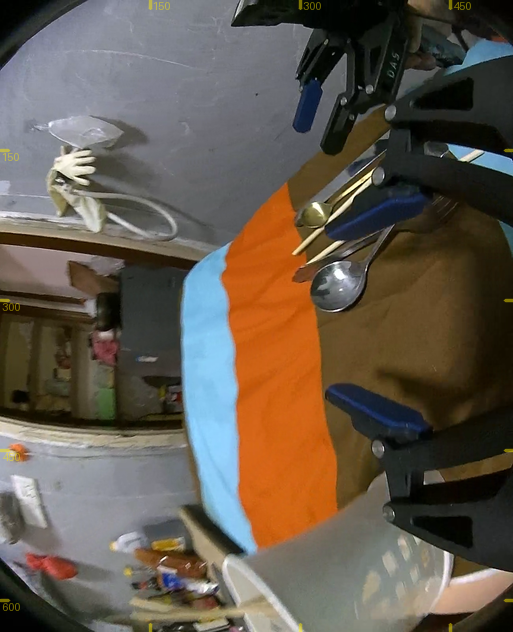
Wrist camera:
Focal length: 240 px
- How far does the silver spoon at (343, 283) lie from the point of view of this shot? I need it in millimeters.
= 168
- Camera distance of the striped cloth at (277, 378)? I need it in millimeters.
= 242
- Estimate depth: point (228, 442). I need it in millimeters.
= 295
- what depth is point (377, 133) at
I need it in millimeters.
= 161
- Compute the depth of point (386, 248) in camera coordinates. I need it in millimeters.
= 155
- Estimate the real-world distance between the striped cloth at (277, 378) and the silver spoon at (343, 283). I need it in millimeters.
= 123
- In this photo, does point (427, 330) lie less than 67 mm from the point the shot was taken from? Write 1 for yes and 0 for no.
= 0
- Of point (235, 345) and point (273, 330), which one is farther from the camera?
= point (235, 345)
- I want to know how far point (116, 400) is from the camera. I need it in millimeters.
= 1548
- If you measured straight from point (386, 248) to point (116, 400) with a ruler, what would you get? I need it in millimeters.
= 2010
